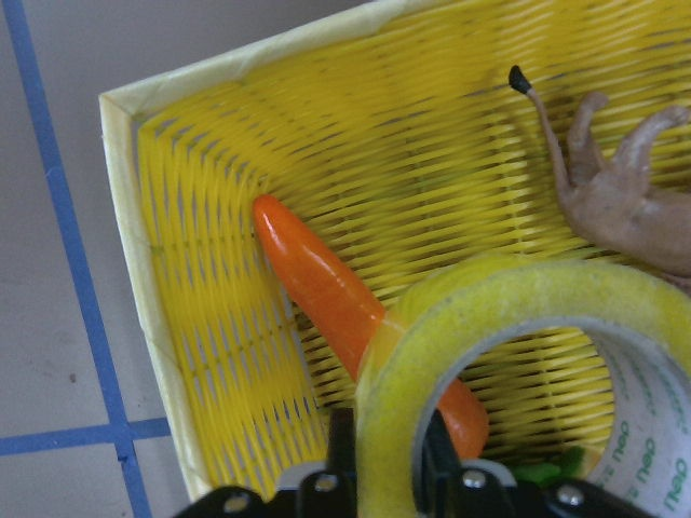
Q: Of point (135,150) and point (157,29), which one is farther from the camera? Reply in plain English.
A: That would be point (157,29).
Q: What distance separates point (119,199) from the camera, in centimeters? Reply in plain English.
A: Estimated at 17.7 cm.
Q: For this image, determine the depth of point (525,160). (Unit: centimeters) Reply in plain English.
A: Close to 21.0 cm.
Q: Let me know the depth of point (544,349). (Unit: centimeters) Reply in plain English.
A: It's roughly 21.8 cm from the lens.
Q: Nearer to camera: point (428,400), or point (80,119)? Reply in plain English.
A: Looks like point (428,400).
